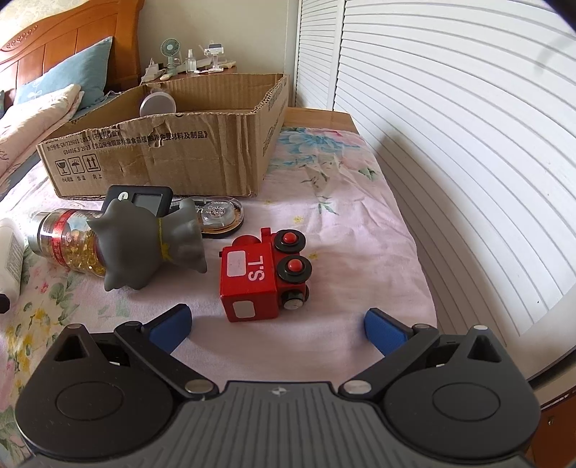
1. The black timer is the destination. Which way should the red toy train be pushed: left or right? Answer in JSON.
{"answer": "left"}
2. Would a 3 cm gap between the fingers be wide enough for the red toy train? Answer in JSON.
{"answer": false}
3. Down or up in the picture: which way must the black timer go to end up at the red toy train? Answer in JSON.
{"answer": "down"}
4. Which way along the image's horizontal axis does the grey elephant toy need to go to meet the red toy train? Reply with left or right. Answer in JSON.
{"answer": "right"}
